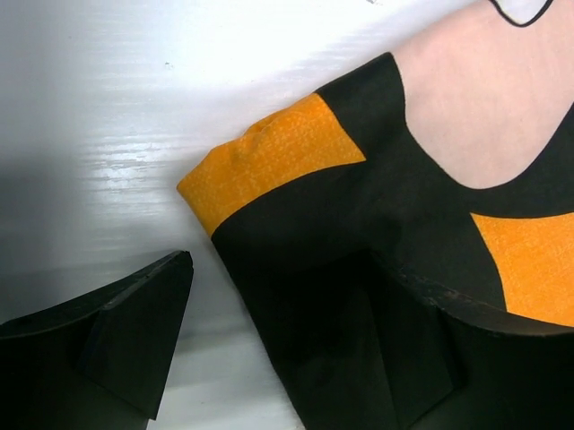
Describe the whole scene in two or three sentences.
A piece of fabric patterned in black, orange and pale pink lies on a shiny, light grey surface. Two dark gripper fingers reach in from the bottom of the view, one at the left and one towards the right.

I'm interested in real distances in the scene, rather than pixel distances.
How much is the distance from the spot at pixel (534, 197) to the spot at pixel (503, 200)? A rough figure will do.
~19 millimetres

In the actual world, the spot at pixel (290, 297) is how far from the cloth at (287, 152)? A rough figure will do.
They're about 61 millimetres apart.

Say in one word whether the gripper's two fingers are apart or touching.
Apart

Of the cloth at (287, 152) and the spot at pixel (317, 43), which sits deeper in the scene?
The spot at pixel (317, 43) is further away.

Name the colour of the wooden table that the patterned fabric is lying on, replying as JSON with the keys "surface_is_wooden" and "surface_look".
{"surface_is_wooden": false, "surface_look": "shiny light grey, like metal"}

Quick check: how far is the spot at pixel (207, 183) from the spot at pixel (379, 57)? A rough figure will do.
Best guess: 92 millimetres.

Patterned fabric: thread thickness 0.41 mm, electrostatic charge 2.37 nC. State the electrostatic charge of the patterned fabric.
2.37 nC

